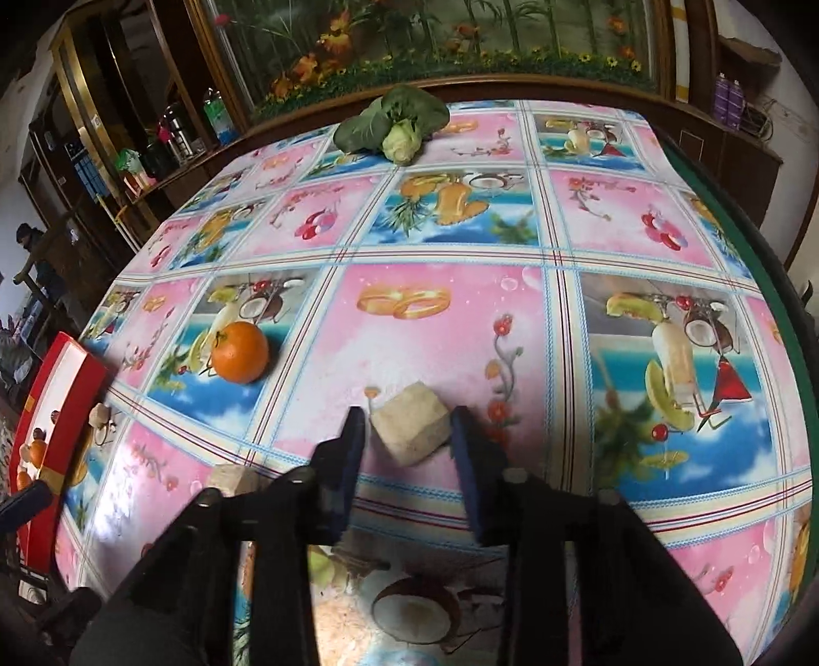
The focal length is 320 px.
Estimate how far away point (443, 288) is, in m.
0.18
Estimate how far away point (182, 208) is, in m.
0.44
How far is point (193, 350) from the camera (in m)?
0.20
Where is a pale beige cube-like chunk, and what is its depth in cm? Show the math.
Location: (411, 429)
Edge pixels: (383, 444), (445, 404)
Size in pixels = sqrt((445 - 383)**2 + (444 - 404)**2) = 74 px
True size ~ 2.7 cm
Distance from the camera = focal length * true size / size in pixels = 320 * 2.7 / 74 = 11.7 cm
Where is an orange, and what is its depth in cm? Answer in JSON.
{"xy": [239, 352], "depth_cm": 14.9}
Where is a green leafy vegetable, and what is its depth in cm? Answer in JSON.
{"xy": [398, 129], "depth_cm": 28.1}
